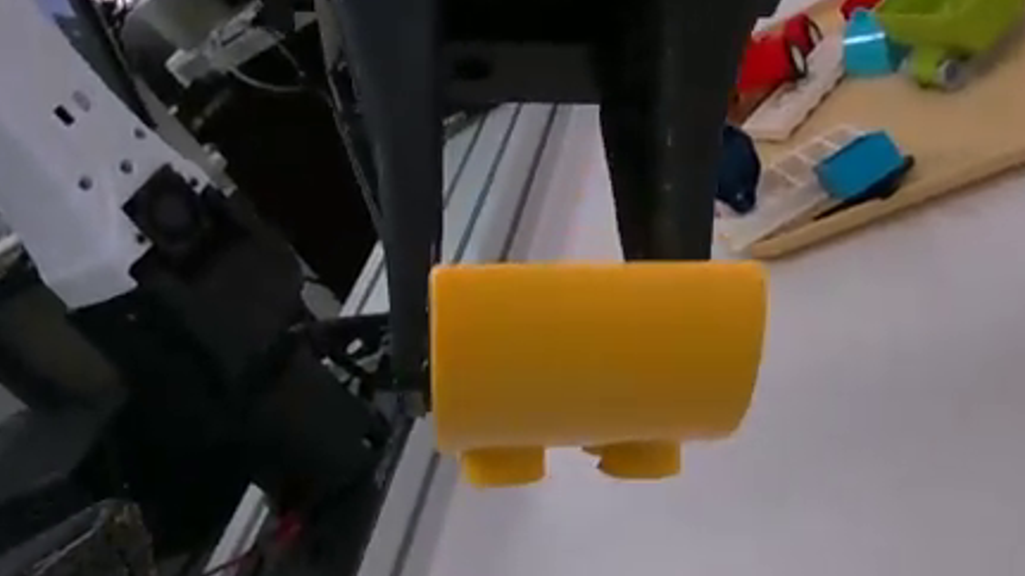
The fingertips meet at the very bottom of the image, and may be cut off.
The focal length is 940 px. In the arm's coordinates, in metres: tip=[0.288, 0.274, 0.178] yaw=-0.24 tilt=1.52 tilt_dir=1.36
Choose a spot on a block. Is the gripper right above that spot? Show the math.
Block: pixel (595, 353)
Going straight down, the gripper lands at: (609, 555)
Error right in the image ≈ 0.010 m
Error up in the image ≈ 0.004 m
Image right, in the arm's axes = (cos(yaw), sin(yaw)) = (cos(-0.24), sin(-0.24)) = (0.971, -0.238)
Image up, in the arm's axes = (-sin(yaw), cos(yaw)) = (0.238, 0.971)
Move = error right * image right + error up * image up = 0.010 * (0.971, -0.238) + 0.004 * (0.238, 0.971) = (0.011, 0.002) m
Target = tip + move = (0.288, 0.274) + (0.011, 0.002) = (0.299, 0.276) m
Length of the move = sqrt(0.011^2 + 0.002^2) = 0.011 m
Lined up (within 0.02 m)? 0.011 < 0.02, so yes
